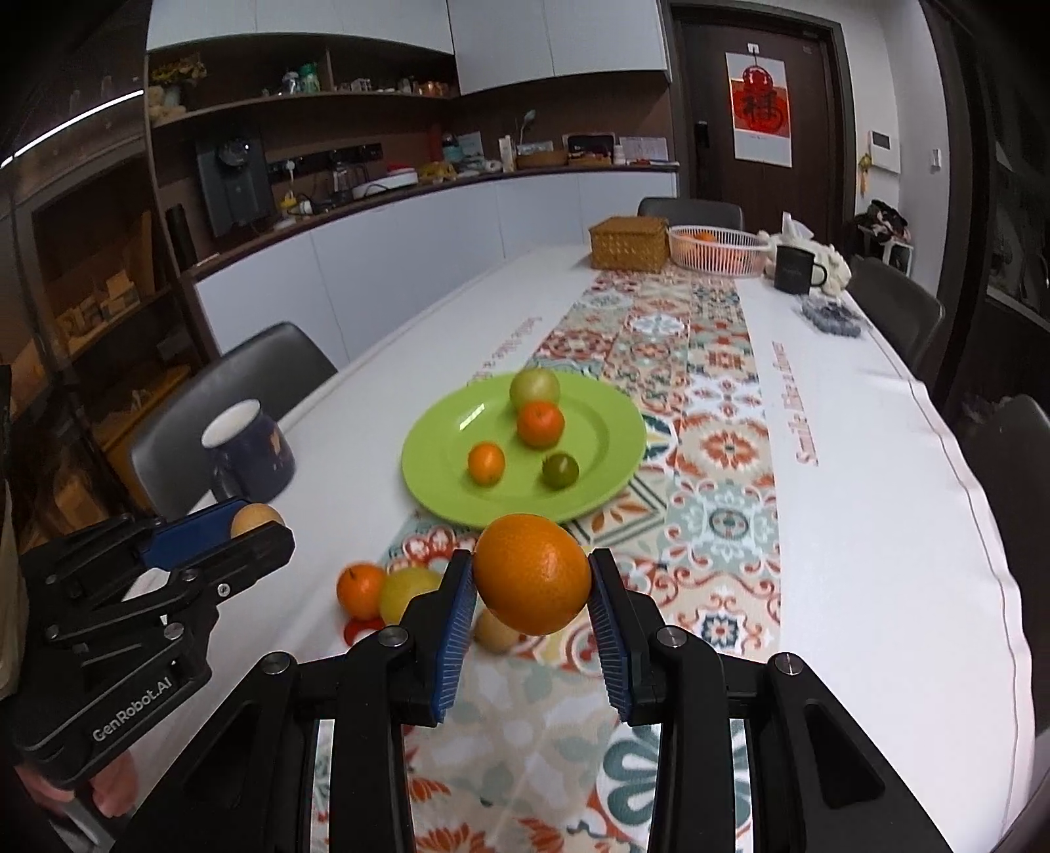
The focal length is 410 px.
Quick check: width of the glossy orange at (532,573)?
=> 3.5 centimeters
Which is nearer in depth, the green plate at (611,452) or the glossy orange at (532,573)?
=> the glossy orange
